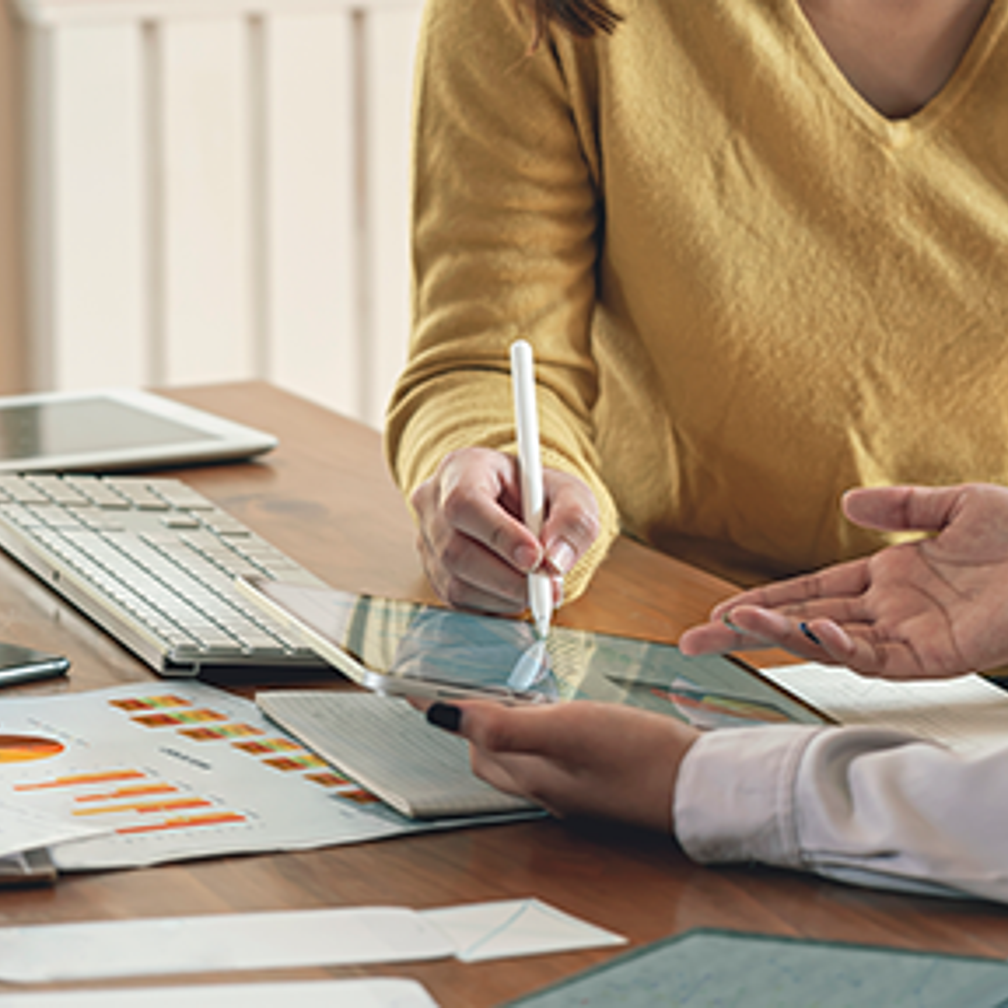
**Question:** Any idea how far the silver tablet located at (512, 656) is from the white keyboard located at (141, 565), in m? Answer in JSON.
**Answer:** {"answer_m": 0.275}

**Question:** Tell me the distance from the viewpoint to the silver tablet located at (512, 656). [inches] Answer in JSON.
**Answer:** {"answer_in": 44.9}

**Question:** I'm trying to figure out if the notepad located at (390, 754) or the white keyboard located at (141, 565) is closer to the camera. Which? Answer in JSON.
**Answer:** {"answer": "notepad"}

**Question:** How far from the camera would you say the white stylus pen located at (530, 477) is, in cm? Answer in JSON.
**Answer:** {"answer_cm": 125.0}

